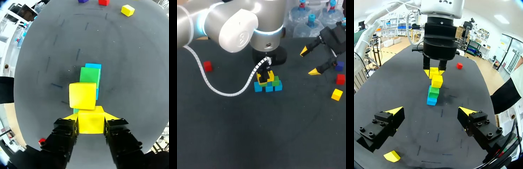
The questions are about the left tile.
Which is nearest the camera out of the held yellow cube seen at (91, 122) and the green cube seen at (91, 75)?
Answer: The held yellow cube is closer to the camera.
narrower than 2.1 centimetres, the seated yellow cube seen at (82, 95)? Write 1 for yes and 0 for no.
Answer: 0
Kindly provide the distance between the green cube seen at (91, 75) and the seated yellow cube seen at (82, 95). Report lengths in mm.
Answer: The distance is about 40 millimetres.
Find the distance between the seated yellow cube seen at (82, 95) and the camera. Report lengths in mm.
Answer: 86 millimetres or so.
